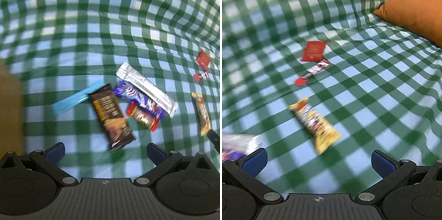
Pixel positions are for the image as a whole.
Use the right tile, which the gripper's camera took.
the bed @ (396,89) camera depth = 29.8 centimeters
d(the bed @ (396,89), point (383,95)) = 3.6 centimeters
the yellow bar @ (314,124) → the red-and-white bar @ (312,72) length = 15.8 centimeters
farther object (the yellow bar @ (314,124) | the red square packet @ (313,51)) = The red square packet
measured depth of the red-and-white bar @ (312,72) = 35.1 centimeters
point (383,95) vs point (247,146) closest = Point (247,146)
